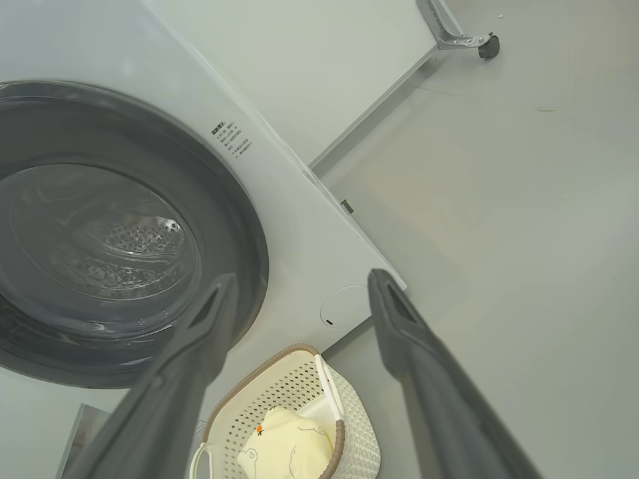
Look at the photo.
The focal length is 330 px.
In the real scene, pixel x=357, y=251 and pixel x=499, y=293 are separated by 9in, point to point.
From the viewpoint of this photo, pixel x=3, y=415 is 40in away.
Measured from the camera, pixel x=499, y=293 is 22in away.
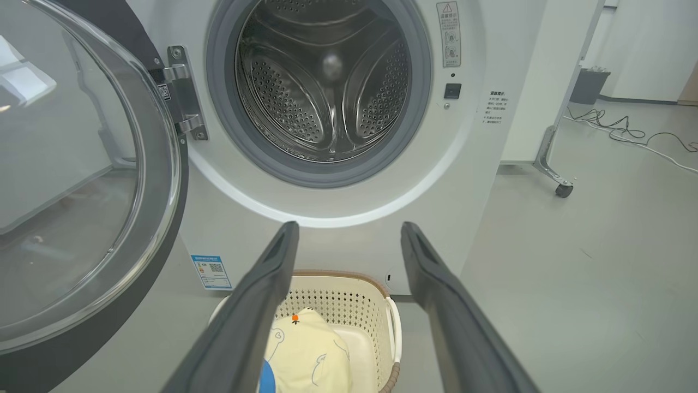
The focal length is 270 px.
In the real scene, pixel x=527, y=178 and pixel x=233, y=269 are separated by 46in, point to point.
From the viewpoint of this photo, pixel x=233, y=269 is 23in away.
Measured from the camera, pixel x=77, y=253 is 10in away.
